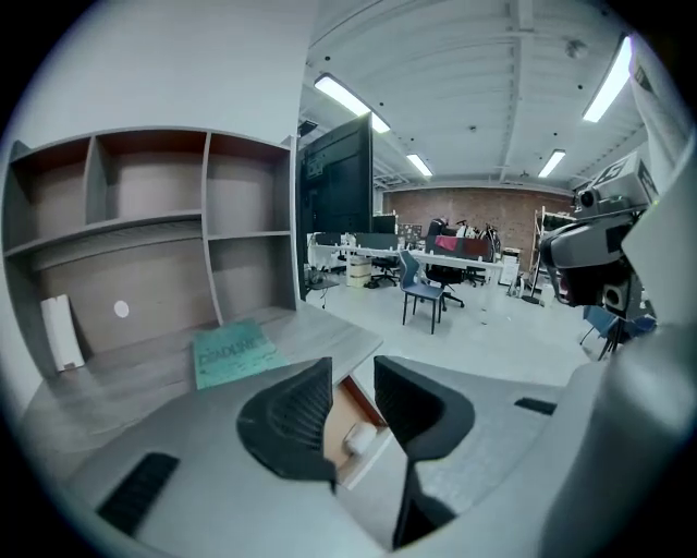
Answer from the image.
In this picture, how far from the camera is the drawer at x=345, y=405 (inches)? 14.8
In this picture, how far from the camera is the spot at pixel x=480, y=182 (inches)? 131.0
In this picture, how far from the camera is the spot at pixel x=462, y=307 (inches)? 85.7
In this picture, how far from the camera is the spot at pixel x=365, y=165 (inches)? 30.3
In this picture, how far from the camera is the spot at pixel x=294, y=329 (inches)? 18.0
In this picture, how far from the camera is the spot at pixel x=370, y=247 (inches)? 104.0
